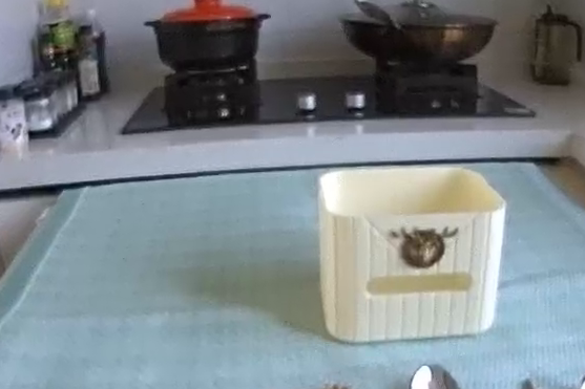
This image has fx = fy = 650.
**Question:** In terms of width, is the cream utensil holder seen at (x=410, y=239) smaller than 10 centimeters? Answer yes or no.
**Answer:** No

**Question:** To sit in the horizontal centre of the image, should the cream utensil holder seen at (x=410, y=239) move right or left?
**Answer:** Left

